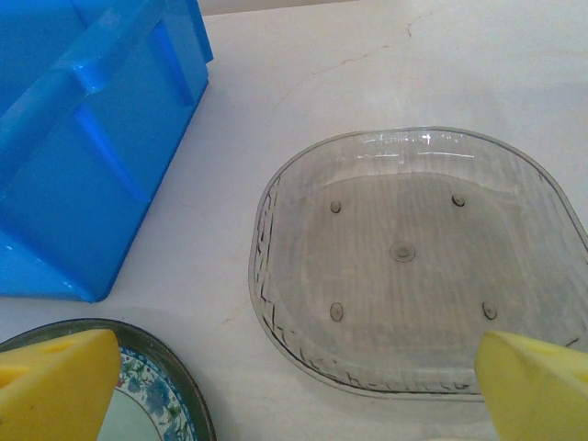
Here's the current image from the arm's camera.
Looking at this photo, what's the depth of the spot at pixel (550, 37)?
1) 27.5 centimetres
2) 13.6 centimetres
1
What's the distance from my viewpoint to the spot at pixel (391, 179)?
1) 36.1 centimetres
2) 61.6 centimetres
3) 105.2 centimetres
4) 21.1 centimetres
4
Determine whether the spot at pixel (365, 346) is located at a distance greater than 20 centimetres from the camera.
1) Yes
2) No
2
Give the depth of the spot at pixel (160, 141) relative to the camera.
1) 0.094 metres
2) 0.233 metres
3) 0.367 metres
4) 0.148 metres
2
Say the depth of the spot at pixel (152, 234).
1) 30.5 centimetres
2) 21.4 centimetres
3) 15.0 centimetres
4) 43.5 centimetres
2
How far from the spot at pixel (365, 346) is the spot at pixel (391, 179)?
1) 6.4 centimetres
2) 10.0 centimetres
2
